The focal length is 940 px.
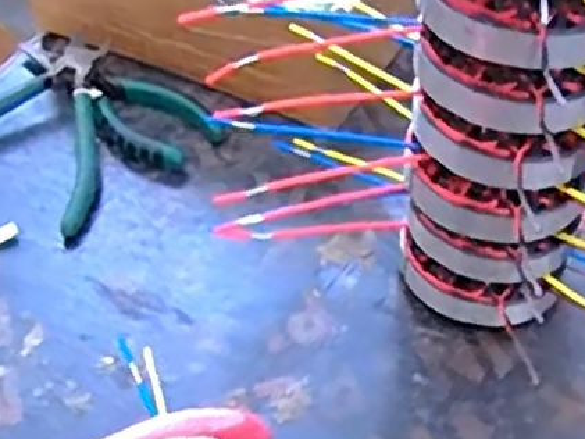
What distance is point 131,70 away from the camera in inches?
24.57

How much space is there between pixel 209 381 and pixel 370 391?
78 mm

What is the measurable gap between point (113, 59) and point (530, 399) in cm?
34.3

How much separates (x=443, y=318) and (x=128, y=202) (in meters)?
0.191

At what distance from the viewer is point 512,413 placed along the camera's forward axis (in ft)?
1.469

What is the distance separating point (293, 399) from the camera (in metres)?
0.453

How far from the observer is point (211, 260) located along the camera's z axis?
20.24 inches

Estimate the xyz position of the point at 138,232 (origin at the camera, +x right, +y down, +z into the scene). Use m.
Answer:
(-0.085, 0.007, 0.527)

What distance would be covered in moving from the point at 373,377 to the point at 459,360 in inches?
1.74

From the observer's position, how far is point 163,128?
0.588m

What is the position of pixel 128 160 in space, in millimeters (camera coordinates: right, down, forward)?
(-97, -36, 563)

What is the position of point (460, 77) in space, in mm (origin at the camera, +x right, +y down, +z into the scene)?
(69, -58, 377)

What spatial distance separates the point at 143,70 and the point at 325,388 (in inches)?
10.63

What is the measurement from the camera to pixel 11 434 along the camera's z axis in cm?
44.9

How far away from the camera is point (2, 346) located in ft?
1.579

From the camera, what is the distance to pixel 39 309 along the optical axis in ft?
1.632

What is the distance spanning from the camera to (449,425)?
441 millimetres
